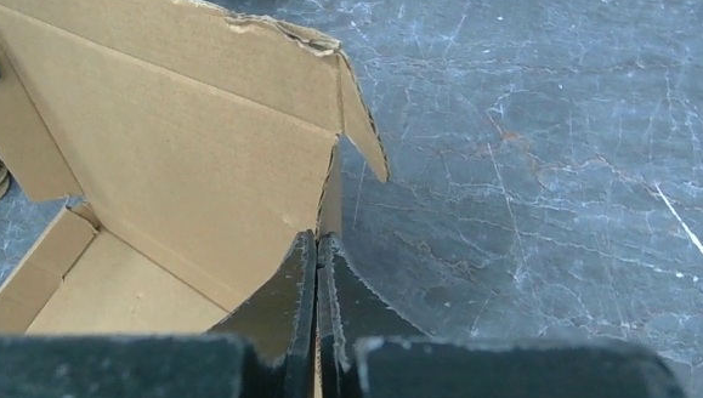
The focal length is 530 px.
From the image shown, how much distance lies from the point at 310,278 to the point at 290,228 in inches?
3.14

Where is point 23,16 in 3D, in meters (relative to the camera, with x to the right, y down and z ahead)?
(-0.131, -0.073, 0.199)

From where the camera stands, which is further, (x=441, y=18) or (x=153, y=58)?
(x=441, y=18)

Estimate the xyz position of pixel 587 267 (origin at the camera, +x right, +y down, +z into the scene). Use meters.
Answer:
(0.121, 0.035, 0.278)

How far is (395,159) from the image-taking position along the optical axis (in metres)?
0.318

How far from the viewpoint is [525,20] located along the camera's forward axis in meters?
0.339

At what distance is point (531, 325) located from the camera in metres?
0.272

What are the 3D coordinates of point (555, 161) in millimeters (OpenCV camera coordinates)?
(115, -21, 301)

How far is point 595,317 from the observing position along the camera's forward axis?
10.58 inches

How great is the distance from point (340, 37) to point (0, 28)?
0.676 ft

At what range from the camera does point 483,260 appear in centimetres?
28.8

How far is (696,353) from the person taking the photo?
0.256 meters

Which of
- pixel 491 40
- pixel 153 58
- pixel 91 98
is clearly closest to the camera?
pixel 153 58

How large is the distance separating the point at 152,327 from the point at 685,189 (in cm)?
29.6

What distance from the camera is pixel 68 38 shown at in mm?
190

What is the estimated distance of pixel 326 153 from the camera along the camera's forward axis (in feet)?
0.489

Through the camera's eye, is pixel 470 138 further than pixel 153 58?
Yes

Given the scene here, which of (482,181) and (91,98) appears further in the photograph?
(482,181)

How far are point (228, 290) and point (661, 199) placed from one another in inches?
9.06

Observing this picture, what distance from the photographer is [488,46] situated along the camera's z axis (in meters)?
0.336

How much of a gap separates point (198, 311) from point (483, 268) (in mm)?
157

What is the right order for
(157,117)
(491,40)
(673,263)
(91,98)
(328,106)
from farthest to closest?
1. (491,40)
2. (673,263)
3. (91,98)
4. (157,117)
5. (328,106)

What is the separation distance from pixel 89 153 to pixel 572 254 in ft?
0.828
